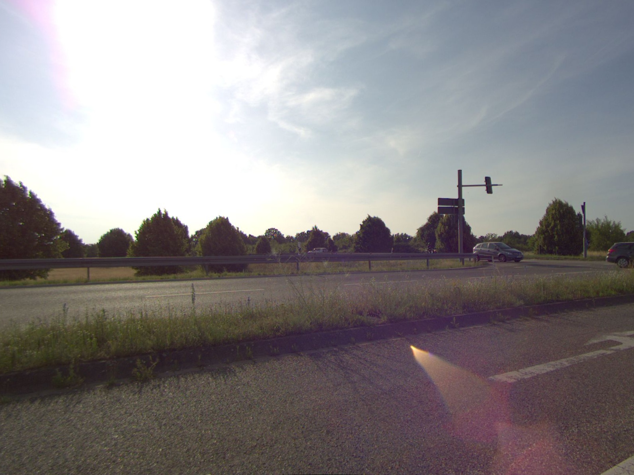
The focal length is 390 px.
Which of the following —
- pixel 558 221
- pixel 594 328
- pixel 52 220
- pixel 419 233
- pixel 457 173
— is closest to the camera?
pixel 594 328

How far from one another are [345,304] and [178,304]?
3.65 m

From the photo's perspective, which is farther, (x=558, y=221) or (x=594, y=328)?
(x=558, y=221)

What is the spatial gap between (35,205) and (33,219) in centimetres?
75

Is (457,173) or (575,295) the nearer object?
(575,295)

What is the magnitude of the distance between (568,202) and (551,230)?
4.51 metres

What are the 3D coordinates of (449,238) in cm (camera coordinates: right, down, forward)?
(2077, 11, 6031)

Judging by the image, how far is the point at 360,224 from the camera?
238 feet

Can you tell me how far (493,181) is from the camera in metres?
33.0

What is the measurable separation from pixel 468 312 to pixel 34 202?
22.3m

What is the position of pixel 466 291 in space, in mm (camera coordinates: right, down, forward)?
(3161, 1090, 8145)

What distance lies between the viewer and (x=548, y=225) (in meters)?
51.4

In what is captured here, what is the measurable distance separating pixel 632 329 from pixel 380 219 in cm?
6696

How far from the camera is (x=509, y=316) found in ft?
24.2

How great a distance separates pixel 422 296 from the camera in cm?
761

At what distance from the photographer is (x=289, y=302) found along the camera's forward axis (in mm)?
6219

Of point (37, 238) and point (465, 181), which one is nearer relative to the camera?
point (37, 238)

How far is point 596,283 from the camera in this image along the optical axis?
10468 millimetres

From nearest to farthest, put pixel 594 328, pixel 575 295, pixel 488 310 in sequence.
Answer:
1. pixel 594 328
2. pixel 488 310
3. pixel 575 295

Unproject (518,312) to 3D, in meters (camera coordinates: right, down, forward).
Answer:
(4.03, 1.43, 7.68)

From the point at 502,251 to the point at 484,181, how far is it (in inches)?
241

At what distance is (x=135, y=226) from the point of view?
31.0 meters

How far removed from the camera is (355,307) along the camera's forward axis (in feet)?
23.0
